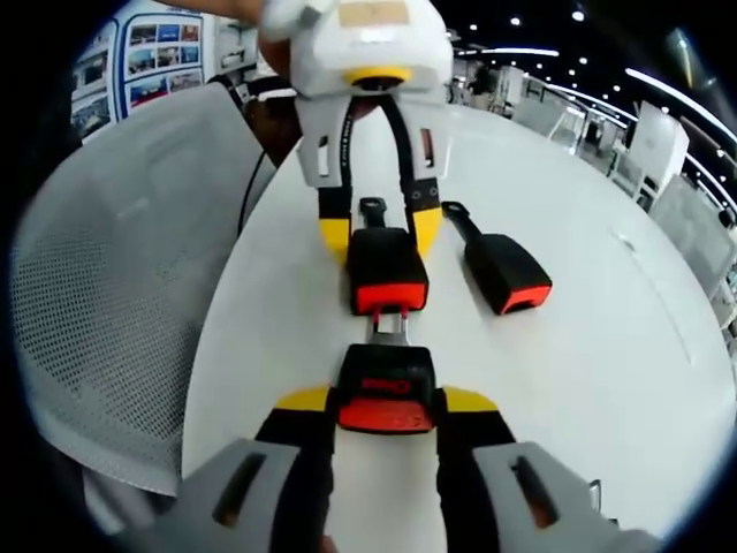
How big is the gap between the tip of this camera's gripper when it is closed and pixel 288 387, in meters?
0.057

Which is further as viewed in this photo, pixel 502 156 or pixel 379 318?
pixel 502 156

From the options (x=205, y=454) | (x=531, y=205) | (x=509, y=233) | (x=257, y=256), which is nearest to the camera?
(x=205, y=454)

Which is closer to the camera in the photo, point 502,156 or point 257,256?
point 257,256

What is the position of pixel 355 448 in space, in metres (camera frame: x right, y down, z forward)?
(-0.011, 0.089, 0.108)

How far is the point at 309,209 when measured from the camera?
0.849ft

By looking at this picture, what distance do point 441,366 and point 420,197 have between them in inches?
4.37

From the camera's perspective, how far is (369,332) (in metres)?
0.158

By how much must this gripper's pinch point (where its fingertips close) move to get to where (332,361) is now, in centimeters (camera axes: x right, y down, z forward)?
(-3.1, -1.3, 1.8)

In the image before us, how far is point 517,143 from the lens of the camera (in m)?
0.600

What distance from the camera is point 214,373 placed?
13.0 cm

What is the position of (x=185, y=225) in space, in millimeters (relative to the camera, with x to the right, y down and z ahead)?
(-183, -55, 176)

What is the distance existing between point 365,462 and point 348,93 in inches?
7.99

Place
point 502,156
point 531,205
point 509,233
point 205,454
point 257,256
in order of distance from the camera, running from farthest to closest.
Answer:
1. point 502,156
2. point 531,205
3. point 509,233
4. point 257,256
5. point 205,454

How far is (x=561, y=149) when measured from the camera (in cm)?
75.7

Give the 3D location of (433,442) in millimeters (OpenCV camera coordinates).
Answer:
(31, 88, 110)

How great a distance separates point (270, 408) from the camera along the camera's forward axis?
120 mm

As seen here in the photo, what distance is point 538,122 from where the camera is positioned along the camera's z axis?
39.82 inches

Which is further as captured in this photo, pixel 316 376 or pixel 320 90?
pixel 316 376

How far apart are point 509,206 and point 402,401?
0.292 meters

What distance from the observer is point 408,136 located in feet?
0.435

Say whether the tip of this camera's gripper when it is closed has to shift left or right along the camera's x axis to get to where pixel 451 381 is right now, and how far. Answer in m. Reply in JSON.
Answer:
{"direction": "right", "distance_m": 0.042}

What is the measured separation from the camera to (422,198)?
156 millimetres

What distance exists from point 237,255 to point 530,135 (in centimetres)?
123.1

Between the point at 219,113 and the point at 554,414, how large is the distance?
478mm

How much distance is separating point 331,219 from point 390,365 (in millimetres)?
105

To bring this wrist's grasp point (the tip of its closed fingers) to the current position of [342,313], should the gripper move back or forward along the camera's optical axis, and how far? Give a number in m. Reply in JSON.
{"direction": "forward", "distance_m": 0.042}
